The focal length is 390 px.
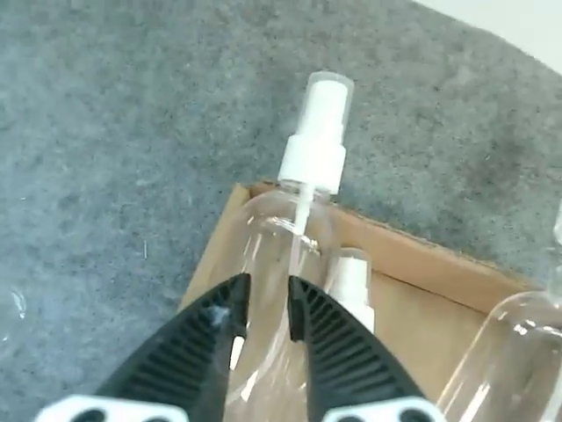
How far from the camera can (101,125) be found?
0.197 meters

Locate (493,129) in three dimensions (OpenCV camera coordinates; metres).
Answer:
(0.113, -0.046, 0.222)

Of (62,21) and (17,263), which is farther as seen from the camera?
(62,21)

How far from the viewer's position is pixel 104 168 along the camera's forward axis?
7.50 inches

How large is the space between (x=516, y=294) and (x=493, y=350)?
35mm

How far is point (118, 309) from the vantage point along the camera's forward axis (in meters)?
0.172

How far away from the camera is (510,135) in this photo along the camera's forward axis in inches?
8.75

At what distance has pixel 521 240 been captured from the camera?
204 millimetres

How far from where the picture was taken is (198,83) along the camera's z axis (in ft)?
0.692

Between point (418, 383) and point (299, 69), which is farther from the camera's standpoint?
point (299, 69)

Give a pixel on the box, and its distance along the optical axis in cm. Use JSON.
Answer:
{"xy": [421, 255], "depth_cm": 16.0}

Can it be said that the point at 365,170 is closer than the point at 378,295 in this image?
No

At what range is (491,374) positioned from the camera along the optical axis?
0.180 meters

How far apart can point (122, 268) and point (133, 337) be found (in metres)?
0.030

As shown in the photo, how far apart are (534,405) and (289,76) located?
0.196 m

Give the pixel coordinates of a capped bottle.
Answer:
(303, 220)

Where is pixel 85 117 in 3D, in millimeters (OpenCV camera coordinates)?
(-102, -47, 198)

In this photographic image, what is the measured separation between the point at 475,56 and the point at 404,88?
5.1 cm

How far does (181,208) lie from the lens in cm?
18.9
